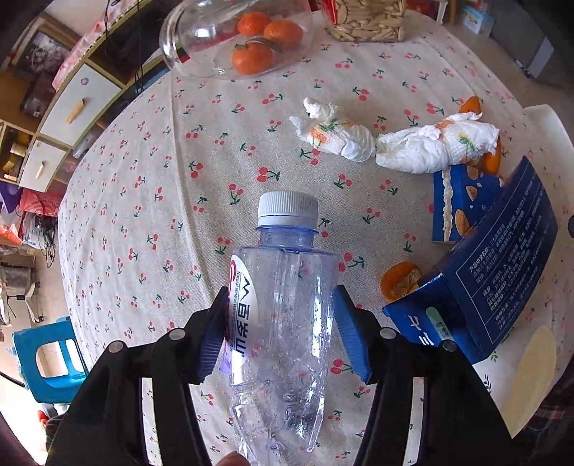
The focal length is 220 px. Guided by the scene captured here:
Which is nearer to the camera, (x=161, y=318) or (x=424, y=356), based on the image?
(x=424, y=356)

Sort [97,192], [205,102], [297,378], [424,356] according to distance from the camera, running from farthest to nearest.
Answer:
[97,192], [205,102], [297,378], [424,356]

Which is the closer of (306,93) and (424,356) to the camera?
(424,356)

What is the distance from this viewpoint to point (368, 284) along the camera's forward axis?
0.136 metres

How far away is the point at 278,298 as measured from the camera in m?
0.089

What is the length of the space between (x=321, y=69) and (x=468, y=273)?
200mm

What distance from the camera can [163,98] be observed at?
0.202m

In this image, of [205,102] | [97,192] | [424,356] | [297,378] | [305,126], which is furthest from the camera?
[97,192]

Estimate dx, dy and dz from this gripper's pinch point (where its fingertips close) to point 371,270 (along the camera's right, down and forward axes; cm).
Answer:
(5.9, -1.3, 0.6)

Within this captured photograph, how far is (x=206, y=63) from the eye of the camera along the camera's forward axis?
0.186m

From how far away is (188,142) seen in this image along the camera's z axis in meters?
0.182

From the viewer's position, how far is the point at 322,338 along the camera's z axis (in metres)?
0.094

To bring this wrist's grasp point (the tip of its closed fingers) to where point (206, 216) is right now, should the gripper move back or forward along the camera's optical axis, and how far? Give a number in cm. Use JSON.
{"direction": "forward", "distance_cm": 3.7}

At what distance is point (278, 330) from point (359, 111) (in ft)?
0.544

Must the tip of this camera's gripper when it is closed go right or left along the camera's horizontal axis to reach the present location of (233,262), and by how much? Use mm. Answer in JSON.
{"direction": "left", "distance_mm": 22}

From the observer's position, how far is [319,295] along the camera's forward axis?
0.095 metres

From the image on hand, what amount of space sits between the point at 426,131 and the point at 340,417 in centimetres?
21.5

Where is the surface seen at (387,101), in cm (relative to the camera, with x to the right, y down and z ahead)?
(8.7, -11.3, 14.4)

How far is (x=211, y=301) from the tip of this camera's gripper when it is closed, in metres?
0.062

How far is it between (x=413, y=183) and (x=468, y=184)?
0.043 metres

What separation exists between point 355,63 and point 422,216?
0.504 ft

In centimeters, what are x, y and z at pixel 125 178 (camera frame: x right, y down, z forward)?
(-18.2, -6.8, 20.3)

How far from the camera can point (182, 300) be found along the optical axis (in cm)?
16.5

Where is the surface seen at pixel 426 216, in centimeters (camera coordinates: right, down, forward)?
(10.0, -1.4, 13.0)

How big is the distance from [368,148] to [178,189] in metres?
0.156

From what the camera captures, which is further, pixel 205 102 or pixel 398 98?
pixel 205 102

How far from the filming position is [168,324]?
0.168m
